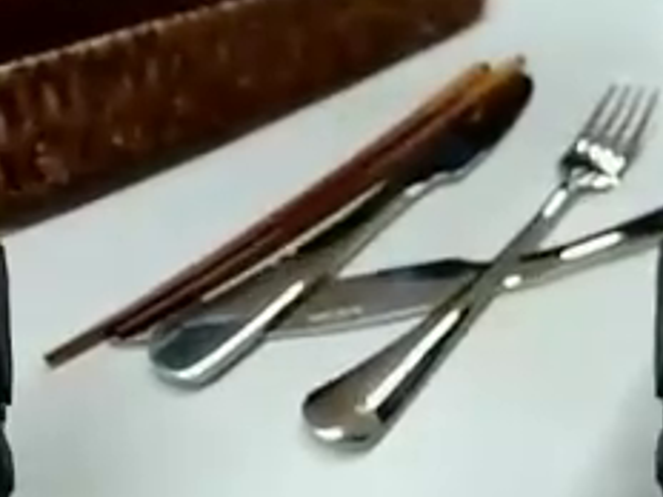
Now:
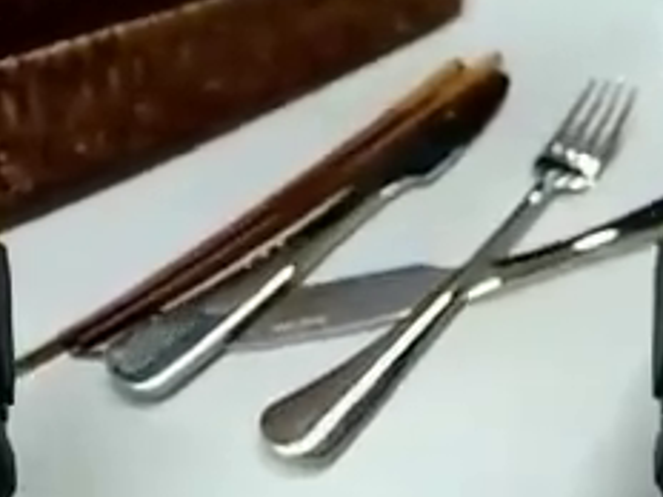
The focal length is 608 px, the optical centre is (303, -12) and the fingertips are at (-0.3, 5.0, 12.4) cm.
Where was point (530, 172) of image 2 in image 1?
[555, 171]
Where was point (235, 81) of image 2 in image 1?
[267, 78]
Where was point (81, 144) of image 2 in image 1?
[118, 136]
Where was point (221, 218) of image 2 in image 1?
[259, 210]
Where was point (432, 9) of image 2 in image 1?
[456, 12]
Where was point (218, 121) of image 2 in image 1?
[252, 116]
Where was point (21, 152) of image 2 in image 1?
[59, 143]
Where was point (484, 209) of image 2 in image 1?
[512, 206]
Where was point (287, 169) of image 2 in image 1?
[321, 165]
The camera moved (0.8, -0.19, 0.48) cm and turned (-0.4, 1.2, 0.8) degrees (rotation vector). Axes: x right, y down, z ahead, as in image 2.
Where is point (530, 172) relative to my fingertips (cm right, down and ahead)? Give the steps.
Match in image 1: (555, 171)
Lens distortion: too large to triangulate
Depth by eye ~ 20.4 cm
Right of the camera ~ 8.3 cm
Down from the camera ~ 6.7 cm
From the fingertips = (right, down, depth) - fingertips = (8.3, 6.7, 20.4) - (-0.3, 5.0, 12.4) = (8.6, 1.7, 8.0) cm
Is that point where the fingertips would close? no
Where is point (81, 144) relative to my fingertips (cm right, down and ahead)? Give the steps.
Match in image 1: (118, 136)
Lens distortion: too large to triangulate
Depth by eye ~ 19.1 cm
Right of the camera ~ -7.5 cm
Down from the camera ~ 5.3 cm
From the fingertips = (right, down, depth) - fingertips = (-7.5, 5.3, 19.1) - (-0.3, 5.0, 12.4) = (-7.2, 0.3, 6.7) cm
Is that point where the fingertips would close? no
